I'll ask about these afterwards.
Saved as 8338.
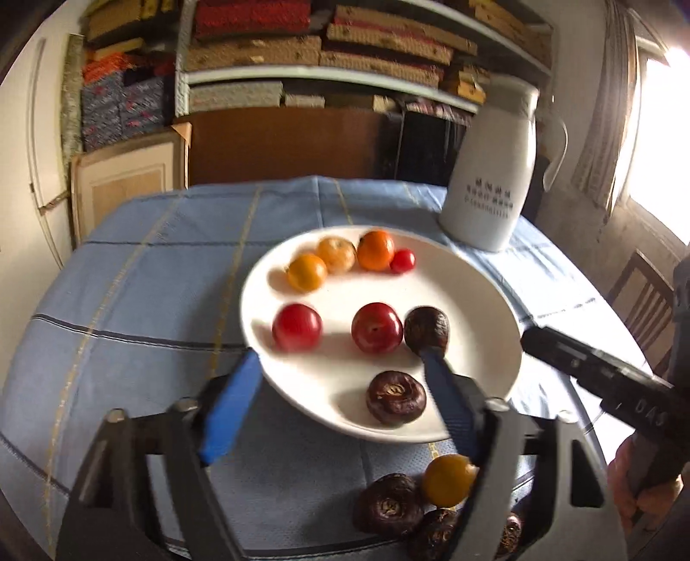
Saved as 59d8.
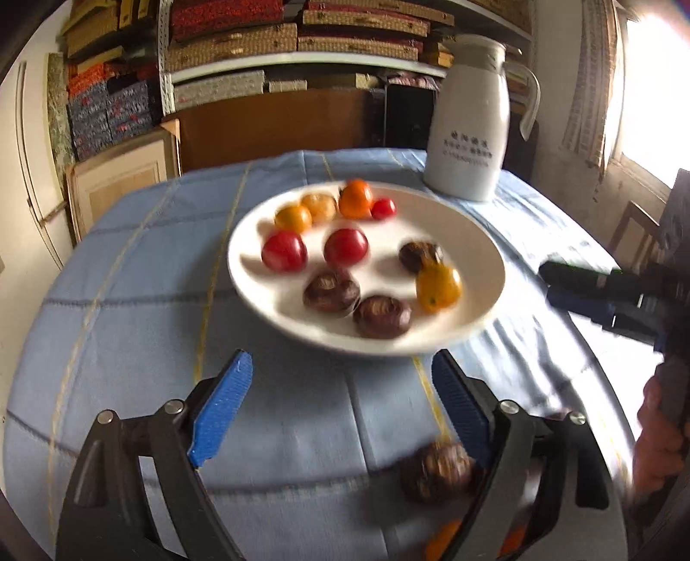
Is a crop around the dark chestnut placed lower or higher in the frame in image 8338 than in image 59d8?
lower
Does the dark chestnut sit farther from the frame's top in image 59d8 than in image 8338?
no
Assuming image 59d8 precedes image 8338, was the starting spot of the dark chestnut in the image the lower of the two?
no
